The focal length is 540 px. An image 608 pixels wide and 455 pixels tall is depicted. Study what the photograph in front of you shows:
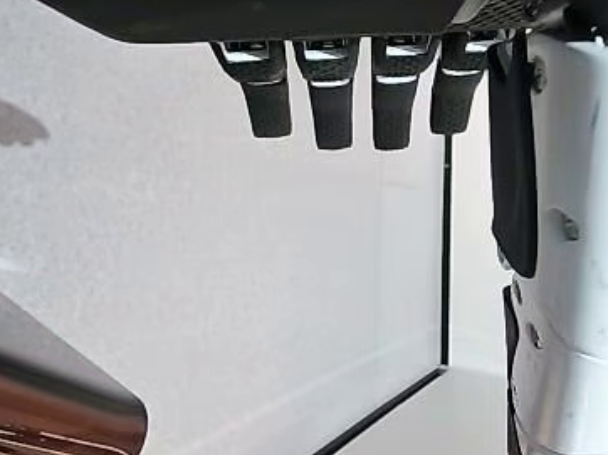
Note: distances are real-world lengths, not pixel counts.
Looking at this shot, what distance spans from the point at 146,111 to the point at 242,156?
6.81 inches

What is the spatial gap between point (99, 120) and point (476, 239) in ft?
3.37

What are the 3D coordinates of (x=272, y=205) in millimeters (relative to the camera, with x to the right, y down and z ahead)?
(-47, -35, 857)

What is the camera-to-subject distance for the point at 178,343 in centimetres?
72.8

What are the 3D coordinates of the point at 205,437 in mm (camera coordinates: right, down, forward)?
(-128, 280, 773)

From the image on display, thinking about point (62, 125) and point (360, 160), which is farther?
point (360, 160)

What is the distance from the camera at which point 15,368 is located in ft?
0.85

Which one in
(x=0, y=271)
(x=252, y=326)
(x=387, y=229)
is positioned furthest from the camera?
(x=387, y=229)

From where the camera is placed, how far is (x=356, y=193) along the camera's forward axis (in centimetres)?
105.7

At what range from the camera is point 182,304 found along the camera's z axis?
0.73m

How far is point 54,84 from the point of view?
1.854 feet

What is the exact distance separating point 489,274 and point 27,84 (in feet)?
3.71

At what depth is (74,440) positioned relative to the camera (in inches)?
11.01

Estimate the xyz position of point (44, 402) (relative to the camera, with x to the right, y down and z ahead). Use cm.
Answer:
(-11.6, 7.8, 26.7)

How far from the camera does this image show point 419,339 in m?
1.30

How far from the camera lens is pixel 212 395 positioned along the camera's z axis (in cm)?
77.8

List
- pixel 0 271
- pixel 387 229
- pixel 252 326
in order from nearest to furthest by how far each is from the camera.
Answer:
1. pixel 0 271
2. pixel 252 326
3. pixel 387 229

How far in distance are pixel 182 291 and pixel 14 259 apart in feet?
0.70

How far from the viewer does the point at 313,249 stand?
3.122 ft

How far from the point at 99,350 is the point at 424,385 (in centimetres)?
86.2

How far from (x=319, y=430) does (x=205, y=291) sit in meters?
0.38

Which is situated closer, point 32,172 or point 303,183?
point 32,172

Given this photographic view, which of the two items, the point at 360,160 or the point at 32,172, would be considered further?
the point at 360,160
